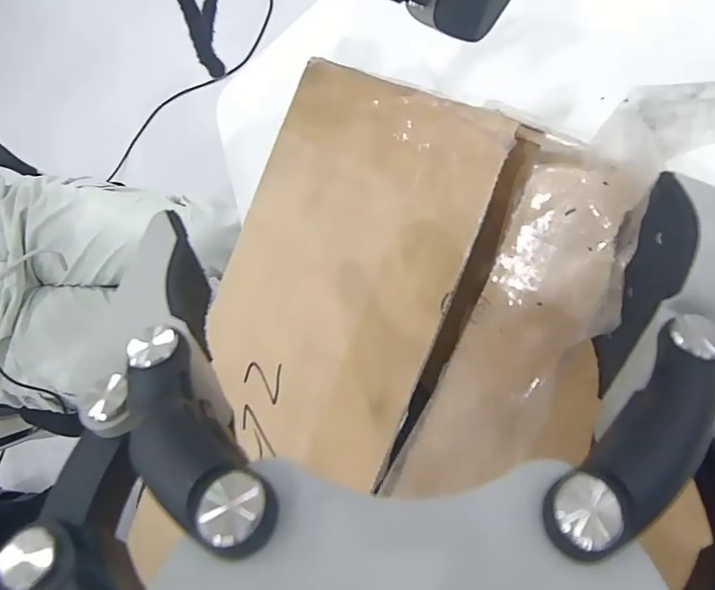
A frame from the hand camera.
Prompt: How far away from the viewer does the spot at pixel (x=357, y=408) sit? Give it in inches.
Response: Estimated at 7.4 inches.

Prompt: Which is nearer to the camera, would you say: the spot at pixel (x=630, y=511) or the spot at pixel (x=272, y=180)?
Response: That would be the spot at pixel (x=630, y=511).

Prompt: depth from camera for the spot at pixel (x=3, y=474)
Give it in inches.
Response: Roughly 75.6 inches from the viewpoint.

